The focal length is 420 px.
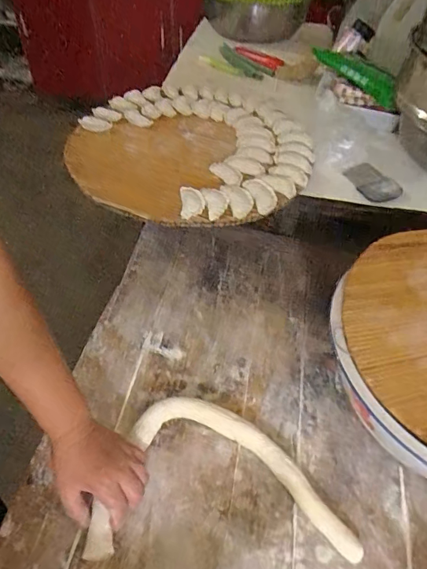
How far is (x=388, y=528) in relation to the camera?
1.684 ft

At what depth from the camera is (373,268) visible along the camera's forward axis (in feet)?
1.957

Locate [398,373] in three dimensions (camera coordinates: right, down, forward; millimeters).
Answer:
(217, 105, 497)

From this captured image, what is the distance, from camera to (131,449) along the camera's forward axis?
517mm

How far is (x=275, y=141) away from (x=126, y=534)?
2.183ft

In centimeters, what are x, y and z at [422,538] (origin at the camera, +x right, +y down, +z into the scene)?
(25.1, 30.6, 51.0)

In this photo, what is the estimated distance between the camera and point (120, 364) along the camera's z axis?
634 millimetres

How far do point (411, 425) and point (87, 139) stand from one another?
70.8 centimetres

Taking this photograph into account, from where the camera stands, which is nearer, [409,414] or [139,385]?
[409,414]

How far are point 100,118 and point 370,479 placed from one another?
75.3 cm

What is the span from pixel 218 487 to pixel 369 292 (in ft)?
1.052

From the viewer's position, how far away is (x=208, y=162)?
28.59 inches

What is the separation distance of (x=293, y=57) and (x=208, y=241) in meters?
0.560

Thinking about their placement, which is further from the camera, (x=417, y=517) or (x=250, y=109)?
(x=250, y=109)

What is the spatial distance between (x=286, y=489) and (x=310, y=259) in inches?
16.17

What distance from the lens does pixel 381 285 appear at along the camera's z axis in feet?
1.900

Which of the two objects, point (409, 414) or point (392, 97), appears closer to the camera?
point (409, 414)

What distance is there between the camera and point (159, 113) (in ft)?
2.741

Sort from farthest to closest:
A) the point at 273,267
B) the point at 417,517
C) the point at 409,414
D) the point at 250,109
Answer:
the point at 250,109 → the point at 273,267 → the point at 417,517 → the point at 409,414

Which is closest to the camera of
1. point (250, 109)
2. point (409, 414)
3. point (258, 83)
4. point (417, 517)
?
point (409, 414)

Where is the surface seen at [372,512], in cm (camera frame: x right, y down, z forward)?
(19.7, 28.2, 52.5)

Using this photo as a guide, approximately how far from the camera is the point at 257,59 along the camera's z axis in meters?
1.022

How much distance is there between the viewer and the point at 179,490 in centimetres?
52.9
